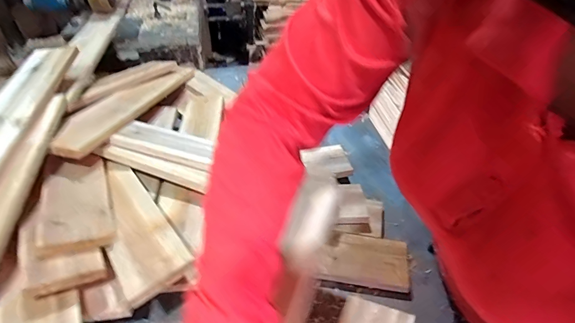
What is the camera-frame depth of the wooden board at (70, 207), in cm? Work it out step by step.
Opposite edges: (65, 162), (65, 253)
True span across the view ≈ 12.6 cm
Apparent span = 253 − 162 = 91 px
Focal length ≈ 350 px
Distance from the camera = focal length × true span ÷ apparent span = 350 × 12.6 ÷ 91 = 48.5 cm
